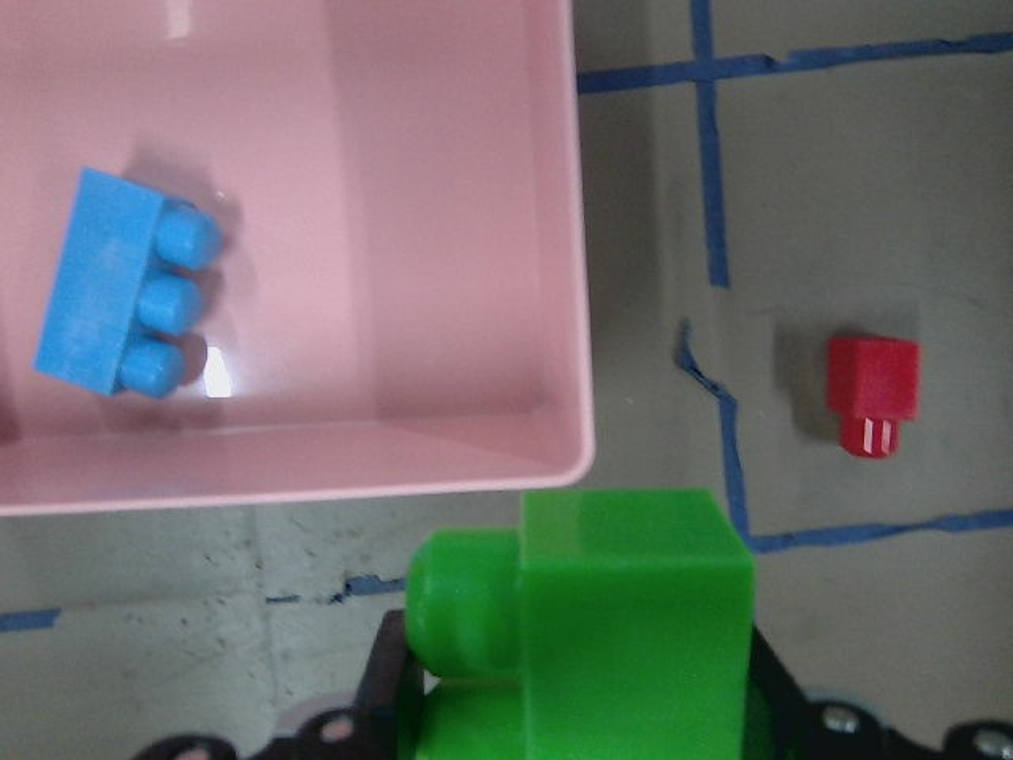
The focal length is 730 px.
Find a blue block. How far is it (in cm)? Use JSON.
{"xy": [121, 296], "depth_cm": 32.7}
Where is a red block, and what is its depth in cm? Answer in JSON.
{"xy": [871, 371], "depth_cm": 34.5}
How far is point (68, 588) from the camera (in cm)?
37.8
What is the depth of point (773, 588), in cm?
38.7
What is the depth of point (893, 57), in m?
0.36
